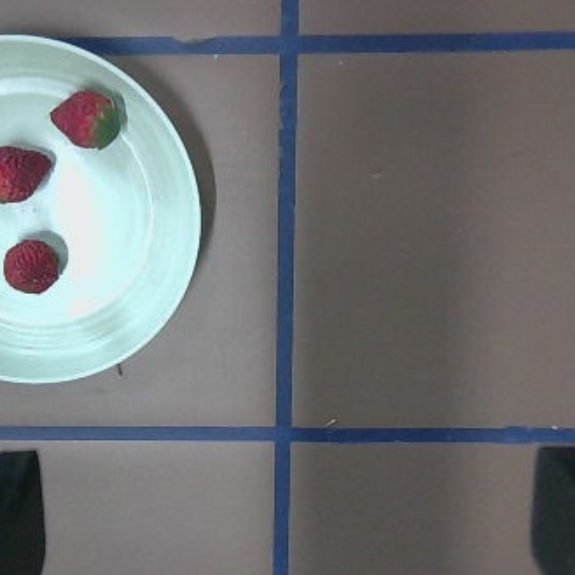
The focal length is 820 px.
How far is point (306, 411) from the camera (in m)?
0.502
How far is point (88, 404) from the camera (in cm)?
50.6
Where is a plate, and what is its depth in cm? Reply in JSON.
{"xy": [117, 208], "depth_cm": 46.7}
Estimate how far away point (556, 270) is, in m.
0.472
